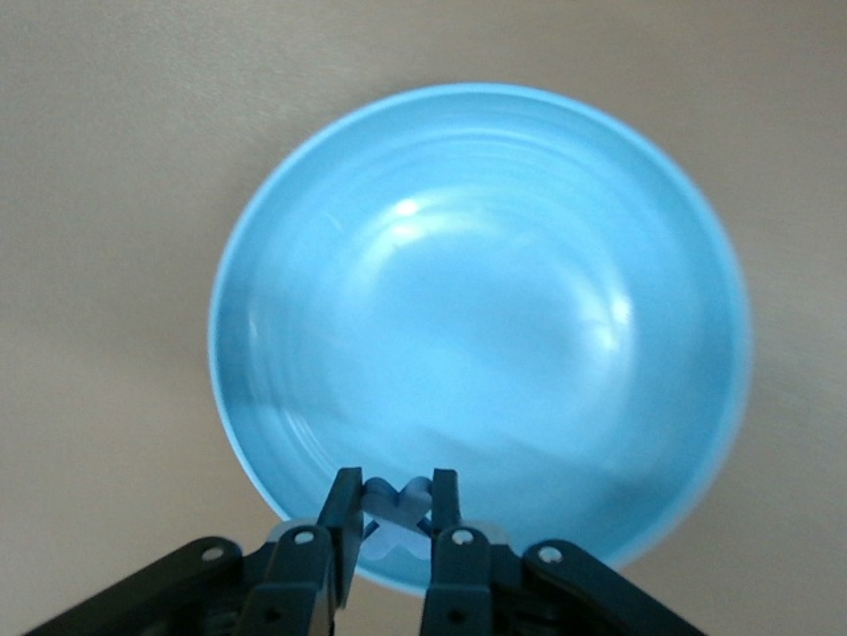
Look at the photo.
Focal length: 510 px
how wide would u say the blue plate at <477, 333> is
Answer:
approx. 0.198 m
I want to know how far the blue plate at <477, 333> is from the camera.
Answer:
approx. 0.211 m
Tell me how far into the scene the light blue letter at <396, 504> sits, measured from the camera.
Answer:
approx. 0.151 m
